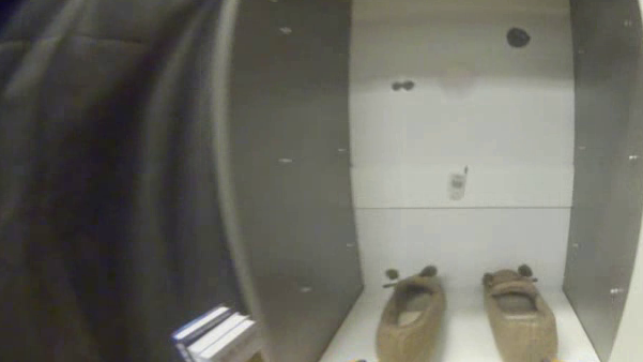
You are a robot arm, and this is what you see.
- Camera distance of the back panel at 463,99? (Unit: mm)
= 497
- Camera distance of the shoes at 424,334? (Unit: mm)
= 312
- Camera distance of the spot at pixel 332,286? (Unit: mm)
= 477
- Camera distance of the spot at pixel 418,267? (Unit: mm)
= 556
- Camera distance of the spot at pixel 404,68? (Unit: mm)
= 533
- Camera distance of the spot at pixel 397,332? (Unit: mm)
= 311
